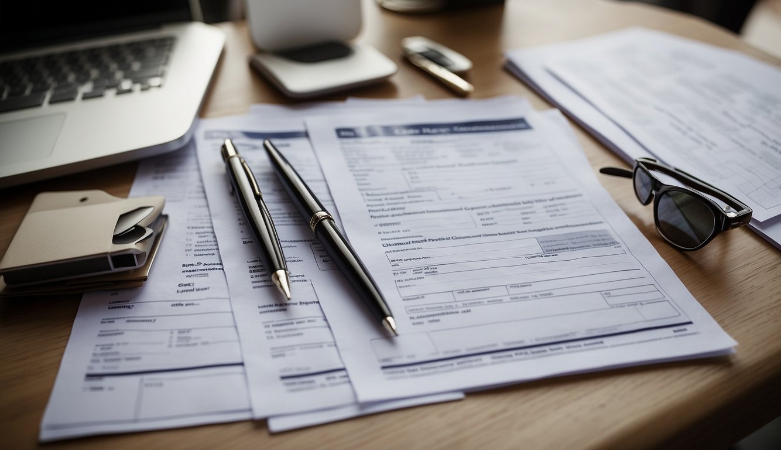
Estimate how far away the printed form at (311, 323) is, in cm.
39.0
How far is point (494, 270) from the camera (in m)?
0.44
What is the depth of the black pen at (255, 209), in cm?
44.2
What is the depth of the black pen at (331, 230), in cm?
42.6
